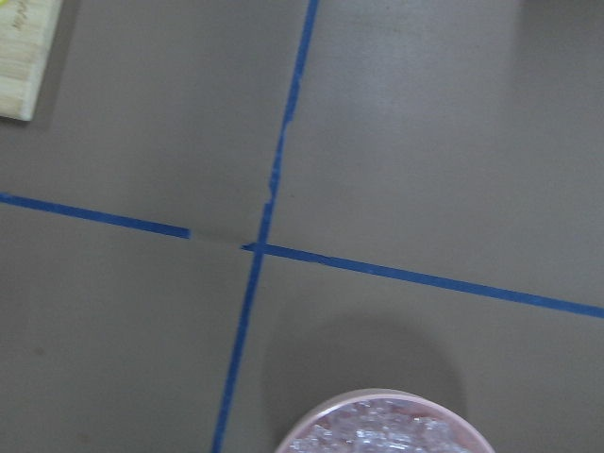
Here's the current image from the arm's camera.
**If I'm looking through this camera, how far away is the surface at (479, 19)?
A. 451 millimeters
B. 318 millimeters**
A.

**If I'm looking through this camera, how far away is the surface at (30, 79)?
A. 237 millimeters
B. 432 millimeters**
B.

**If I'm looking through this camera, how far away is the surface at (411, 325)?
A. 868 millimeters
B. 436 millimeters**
B.

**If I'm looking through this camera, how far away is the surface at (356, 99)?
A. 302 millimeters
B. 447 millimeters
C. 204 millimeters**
B.

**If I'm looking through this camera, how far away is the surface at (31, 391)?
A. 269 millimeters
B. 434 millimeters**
B.

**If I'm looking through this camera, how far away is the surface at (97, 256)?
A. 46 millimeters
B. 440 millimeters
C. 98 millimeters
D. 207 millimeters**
B.

